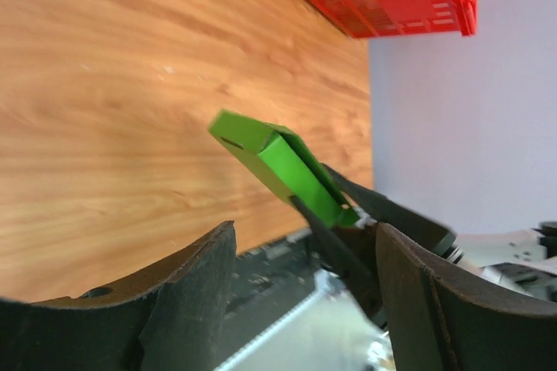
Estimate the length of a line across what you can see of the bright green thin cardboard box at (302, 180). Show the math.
True size ~ 14.5 cm
Edges: (230, 112), (350, 225)
Size in the image = sqrt((350 - 230)**2 + (225 - 112)**2) = 165 px
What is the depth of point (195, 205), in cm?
36.0
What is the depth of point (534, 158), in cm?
71.5
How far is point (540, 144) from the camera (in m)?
0.707
